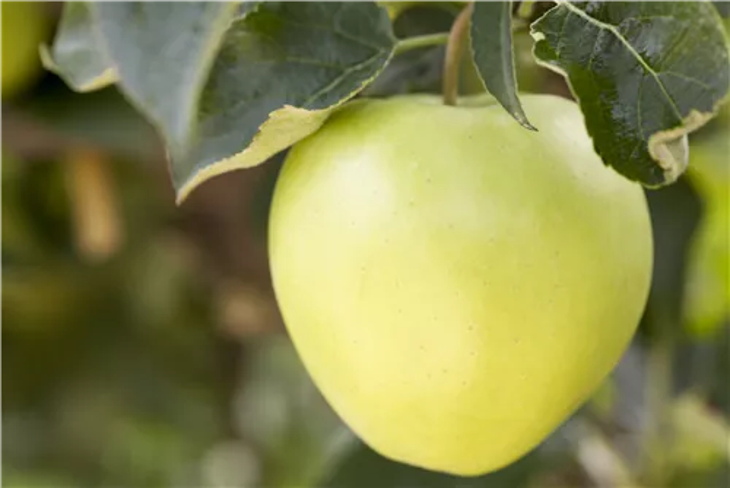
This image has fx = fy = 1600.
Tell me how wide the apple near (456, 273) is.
75 millimeters
